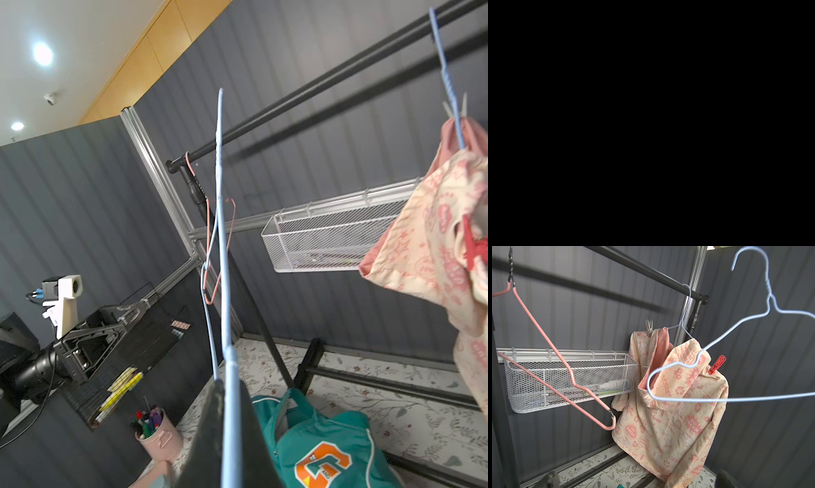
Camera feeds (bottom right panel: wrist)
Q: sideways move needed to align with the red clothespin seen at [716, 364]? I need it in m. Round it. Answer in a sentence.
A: The lateral shift required before the jaws line up with the red clothespin seen at [716, 364] is 0.22 metres right.
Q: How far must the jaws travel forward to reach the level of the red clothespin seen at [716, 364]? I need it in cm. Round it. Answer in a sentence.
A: Along the gripper's pointing direction, the red clothespin seen at [716, 364] lies ahead of the fingertips by 36 centimetres.
